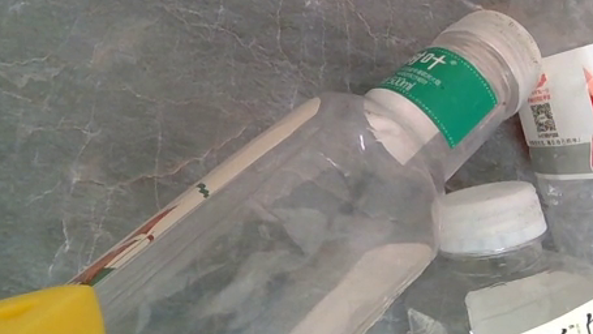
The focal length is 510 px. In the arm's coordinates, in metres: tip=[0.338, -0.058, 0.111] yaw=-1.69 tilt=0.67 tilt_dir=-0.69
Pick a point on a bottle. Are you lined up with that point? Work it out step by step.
Bottle: pixel (231, 312)
Where the gripper would land if lowered straight down: (288, 269)
Offset right in the image ≈ -0.015 m
Offset up in the image ≈ -0.010 m
Image right, in the arm's axes = (cos(yaw), sin(yaw)) = (cos(-1.69), sin(-1.69)) = (-0.119, -0.993)
Image up, in the arm's axes = (-sin(yaw), cos(yaw)) = (0.993, -0.119)
Move = offset right · image right + offset up · image up = -0.015 · (-0.119, -0.993) + (-0.010) · (0.993, -0.119) = (-0.008, 0.016) m
Target = tip + move = (0.338, -0.058) + (-0.008, 0.016) = (0.330, -0.042) m
Length of the move = √((-0.008)² + 0.016²) = 0.018 m
Lined up (within 0.02 m)? 0.018 < 0.02, so yes
